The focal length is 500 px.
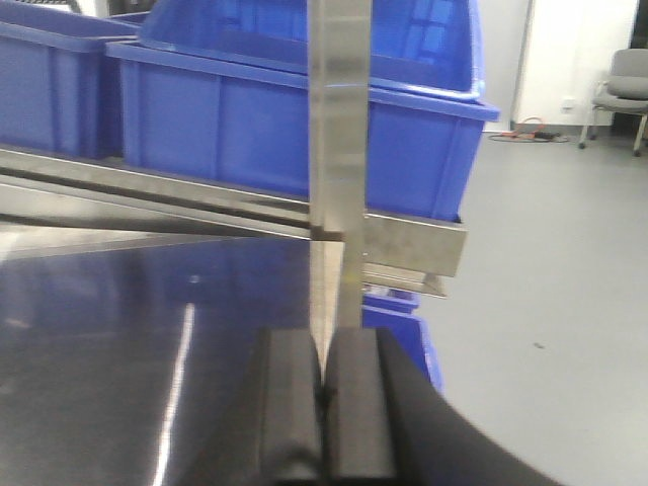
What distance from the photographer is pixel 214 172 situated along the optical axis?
64.2cm

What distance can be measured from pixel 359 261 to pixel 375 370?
1.602 feet

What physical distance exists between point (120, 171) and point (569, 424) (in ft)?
3.922

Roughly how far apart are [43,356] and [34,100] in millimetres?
392

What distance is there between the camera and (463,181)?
24.40 inches

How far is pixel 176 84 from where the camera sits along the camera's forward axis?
1.986ft

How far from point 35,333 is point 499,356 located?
4.490 feet

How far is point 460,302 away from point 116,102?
1428 mm

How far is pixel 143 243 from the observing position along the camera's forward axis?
1.815 ft

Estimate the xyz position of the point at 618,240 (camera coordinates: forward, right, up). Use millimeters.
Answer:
(2362, 1382, -65)

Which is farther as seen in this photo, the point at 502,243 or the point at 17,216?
the point at 502,243

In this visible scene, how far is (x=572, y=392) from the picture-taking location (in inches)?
53.39

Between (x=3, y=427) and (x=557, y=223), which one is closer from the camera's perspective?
(x=3, y=427)

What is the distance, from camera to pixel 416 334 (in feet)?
3.306

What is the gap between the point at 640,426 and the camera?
1.236 meters

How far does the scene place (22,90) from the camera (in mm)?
621

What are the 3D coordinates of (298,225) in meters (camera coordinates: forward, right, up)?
(0.615, -0.031, 0.002)

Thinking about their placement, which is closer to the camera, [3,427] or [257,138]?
[3,427]

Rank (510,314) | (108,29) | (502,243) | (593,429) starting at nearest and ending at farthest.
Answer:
(108,29) → (593,429) → (510,314) → (502,243)

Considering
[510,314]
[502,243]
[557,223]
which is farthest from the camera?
[557,223]

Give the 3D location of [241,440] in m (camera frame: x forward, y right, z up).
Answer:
(0.079, -0.013, -0.034)

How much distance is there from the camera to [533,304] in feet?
5.898

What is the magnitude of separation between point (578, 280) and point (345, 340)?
6.968 feet
